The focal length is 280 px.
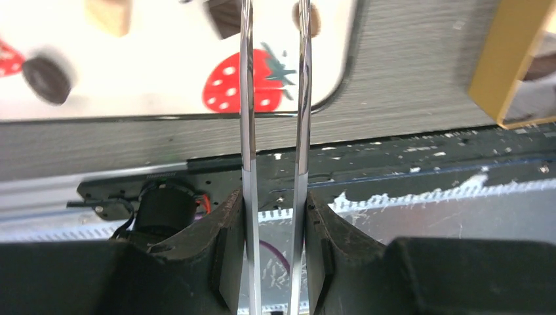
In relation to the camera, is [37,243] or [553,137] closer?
[37,243]

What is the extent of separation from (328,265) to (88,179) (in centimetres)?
34.1

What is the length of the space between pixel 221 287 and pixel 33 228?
424 mm

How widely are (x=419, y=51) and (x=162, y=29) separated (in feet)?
0.712

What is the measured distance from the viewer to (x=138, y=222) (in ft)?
0.962

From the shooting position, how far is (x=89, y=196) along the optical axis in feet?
1.094

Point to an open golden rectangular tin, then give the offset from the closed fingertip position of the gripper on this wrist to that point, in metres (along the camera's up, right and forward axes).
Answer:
(512, 59), offset (0.096, 0.186, 0.070)

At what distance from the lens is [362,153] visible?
33.1 cm

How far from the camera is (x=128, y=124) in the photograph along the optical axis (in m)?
0.277

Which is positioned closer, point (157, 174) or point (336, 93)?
point (336, 93)

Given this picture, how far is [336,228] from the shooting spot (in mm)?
91

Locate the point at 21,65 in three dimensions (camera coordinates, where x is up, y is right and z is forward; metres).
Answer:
(0.075, -0.205, 0.224)

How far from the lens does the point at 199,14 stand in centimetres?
21.1

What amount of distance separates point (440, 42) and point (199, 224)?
0.257 m

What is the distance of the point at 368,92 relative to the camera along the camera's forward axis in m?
0.275

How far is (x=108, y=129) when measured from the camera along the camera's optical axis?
279 mm

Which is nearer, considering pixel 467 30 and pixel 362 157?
pixel 467 30

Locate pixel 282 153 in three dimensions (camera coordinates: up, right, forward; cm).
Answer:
(0.6, 0.5, 32.1)
